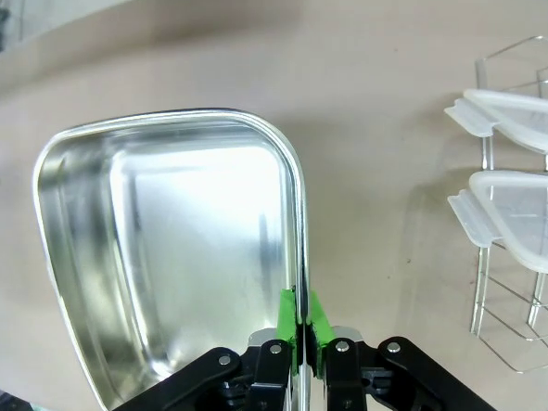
depth at point column 248, row 12: 11.7 inches
point column 128, row 4 z-depth: 12.6 inches
point column 89, row 400 depth (from camera): 17.8 inches
point column 487, row 395 depth: 11.9 inches
point column 89, row 400 to point column 465, row 35 straight line: 28.6 inches
estimated depth of point column 465, row 35: 10.1 inches
